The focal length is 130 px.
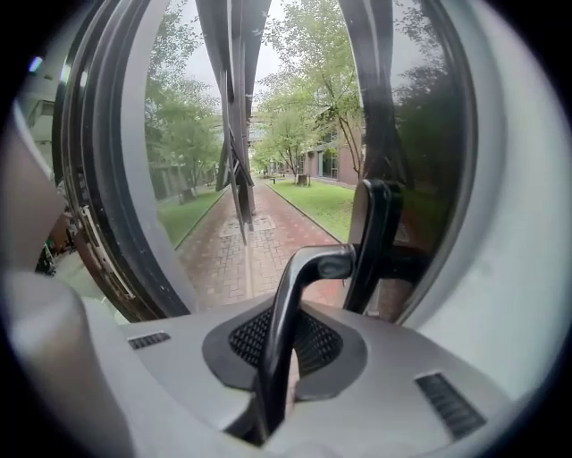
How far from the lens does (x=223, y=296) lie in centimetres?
133.0

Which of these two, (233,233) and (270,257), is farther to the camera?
(233,233)

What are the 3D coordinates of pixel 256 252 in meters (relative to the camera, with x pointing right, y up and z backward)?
(-0.472, -0.422, -2.078)

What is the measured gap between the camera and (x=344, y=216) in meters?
3.145

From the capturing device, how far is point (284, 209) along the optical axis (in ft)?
12.693

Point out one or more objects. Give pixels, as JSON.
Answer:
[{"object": "black door handle", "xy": [307, 267]}]

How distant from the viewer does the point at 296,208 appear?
12.680ft

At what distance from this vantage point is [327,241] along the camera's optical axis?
225.1 centimetres

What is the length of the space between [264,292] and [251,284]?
19.2 cm

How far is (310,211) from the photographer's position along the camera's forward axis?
3590 millimetres

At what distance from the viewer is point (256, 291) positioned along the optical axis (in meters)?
1.413

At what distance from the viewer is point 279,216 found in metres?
3.459

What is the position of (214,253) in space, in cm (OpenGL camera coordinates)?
(-121.7, -45.9, -206.3)

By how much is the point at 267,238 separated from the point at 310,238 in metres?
0.793

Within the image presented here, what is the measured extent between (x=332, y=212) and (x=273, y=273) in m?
2.445

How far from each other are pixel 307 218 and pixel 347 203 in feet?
5.687
